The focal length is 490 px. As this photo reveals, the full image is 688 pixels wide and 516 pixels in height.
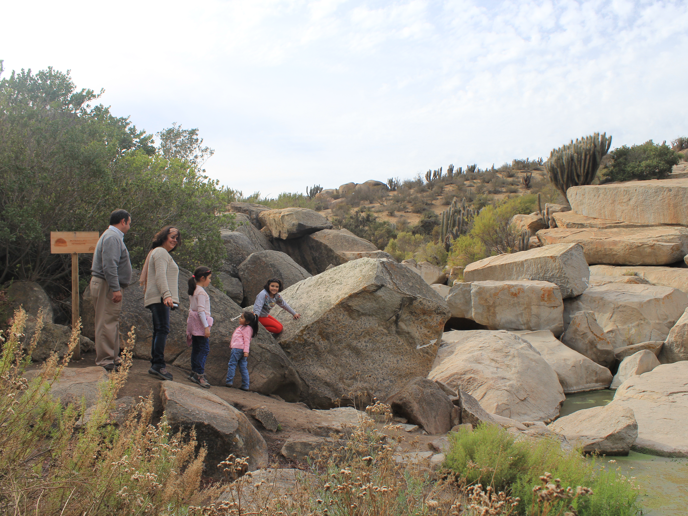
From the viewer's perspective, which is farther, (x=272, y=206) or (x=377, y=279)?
(x=272, y=206)

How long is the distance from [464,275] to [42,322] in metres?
12.2

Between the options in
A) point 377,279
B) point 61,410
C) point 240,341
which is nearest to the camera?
point 61,410

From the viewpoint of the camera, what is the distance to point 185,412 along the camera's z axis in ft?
12.4

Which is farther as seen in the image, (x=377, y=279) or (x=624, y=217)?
(x=624, y=217)

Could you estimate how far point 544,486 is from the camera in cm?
191

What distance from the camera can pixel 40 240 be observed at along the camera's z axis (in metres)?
7.05

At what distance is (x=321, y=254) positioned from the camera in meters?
16.9

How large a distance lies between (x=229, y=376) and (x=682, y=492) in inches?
186

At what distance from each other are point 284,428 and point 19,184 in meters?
5.31

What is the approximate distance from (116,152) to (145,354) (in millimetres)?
4677

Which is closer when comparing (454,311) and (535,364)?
(535,364)

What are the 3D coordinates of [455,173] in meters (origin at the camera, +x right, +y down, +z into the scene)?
(9.15, -6.94, 40.37)

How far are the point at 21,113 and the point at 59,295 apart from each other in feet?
9.19

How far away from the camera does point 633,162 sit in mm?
20279

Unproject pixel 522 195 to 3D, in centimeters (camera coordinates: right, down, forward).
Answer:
(1057, -368, 2899)

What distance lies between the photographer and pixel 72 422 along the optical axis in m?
2.62

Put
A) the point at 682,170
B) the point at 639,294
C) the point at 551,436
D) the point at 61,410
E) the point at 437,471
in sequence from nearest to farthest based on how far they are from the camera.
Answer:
the point at 61,410 → the point at 437,471 → the point at 551,436 → the point at 639,294 → the point at 682,170

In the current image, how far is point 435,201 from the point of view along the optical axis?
35230 mm

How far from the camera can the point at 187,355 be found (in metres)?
6.19

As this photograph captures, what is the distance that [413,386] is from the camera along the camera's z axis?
5907mm

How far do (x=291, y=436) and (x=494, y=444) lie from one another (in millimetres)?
1864

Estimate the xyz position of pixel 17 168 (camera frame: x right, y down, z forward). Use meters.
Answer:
(-4.65, -1.27, 7.06)
